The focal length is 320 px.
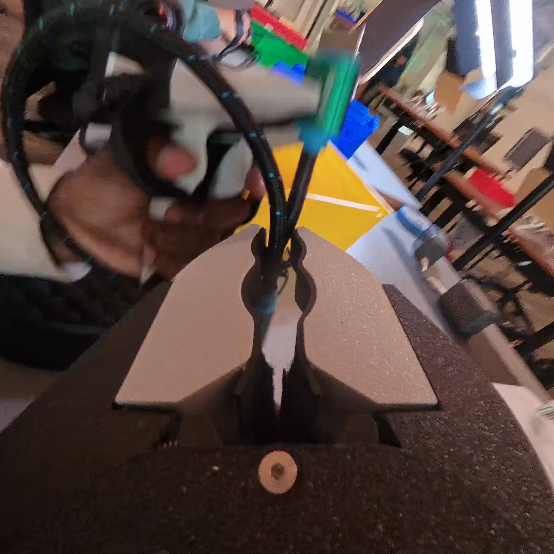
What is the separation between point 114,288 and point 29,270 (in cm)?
6.2

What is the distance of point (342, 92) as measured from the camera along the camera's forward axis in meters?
0.108

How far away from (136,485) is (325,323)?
0.050 metres

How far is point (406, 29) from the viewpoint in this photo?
0.861 metres

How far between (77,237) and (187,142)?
9.9 cm

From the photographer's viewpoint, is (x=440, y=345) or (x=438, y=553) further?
(x=440, y=345)

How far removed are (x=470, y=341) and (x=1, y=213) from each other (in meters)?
0.611

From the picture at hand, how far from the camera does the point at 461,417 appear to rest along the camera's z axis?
0.210ft

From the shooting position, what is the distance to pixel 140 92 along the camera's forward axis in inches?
4.88

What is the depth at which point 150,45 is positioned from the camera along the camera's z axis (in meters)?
0.173

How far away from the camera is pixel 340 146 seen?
0.769 m

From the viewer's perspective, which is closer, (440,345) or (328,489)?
(328,489)

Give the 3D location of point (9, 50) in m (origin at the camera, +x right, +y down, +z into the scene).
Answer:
(-1.541, -1.319, 1.765)

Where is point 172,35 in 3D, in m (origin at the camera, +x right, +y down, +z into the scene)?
(-0.032, -0.075, 0.093)

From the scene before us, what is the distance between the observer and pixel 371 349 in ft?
0.252

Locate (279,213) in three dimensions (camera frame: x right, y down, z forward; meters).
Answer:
(0.001, -0.025, 0.117)

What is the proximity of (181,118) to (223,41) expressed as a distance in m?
1.005

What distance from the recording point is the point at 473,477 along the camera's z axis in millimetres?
56

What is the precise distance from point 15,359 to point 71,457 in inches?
7.83

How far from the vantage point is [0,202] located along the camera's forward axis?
18.0 cm
